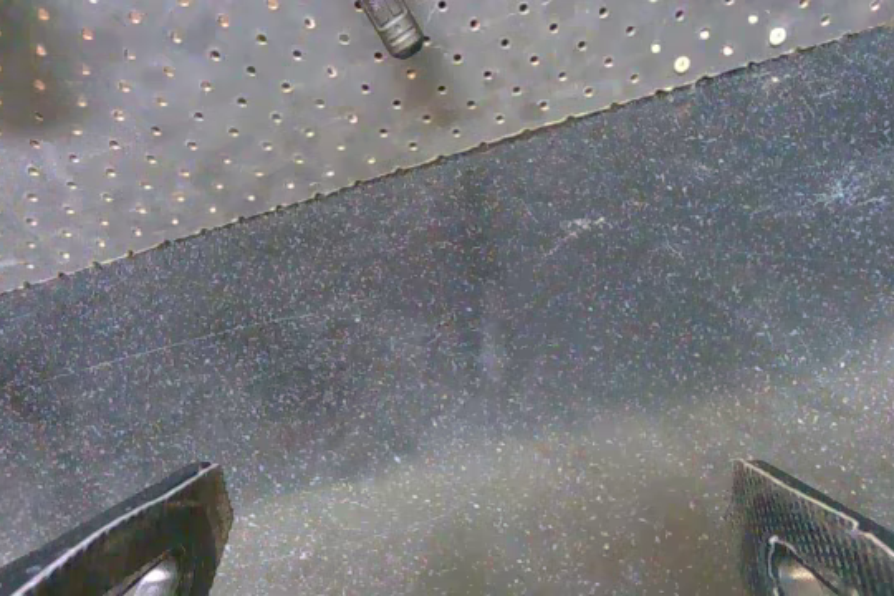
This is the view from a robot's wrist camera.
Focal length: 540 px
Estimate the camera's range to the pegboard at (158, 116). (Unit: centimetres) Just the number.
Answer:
29.0
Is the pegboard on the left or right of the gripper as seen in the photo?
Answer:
left
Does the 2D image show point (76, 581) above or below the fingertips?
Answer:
below
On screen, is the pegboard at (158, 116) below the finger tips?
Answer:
no
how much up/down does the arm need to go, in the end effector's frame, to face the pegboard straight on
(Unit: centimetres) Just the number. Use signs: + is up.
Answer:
+2.5
